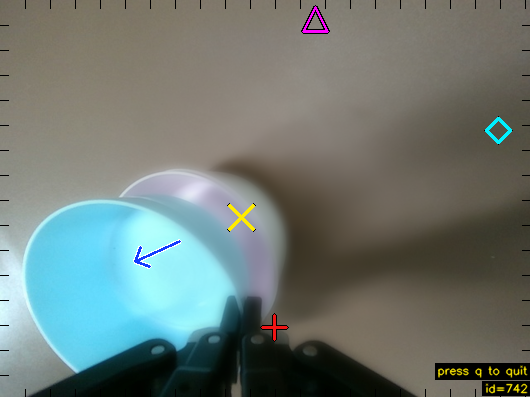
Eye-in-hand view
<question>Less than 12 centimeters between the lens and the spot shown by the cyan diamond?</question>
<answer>No.</answer>
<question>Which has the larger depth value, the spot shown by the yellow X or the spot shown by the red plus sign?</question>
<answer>The spot shown by the red plus sign.</answer>
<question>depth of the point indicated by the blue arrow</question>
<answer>19.2 centimeters.</answer>
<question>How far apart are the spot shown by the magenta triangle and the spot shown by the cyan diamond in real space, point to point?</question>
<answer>11.5 centimeters.</answer>
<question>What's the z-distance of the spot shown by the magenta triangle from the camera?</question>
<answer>18.4 centimeters.</answer>
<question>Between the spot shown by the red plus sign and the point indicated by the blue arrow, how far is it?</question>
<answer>12.4 centimeters.</answer>
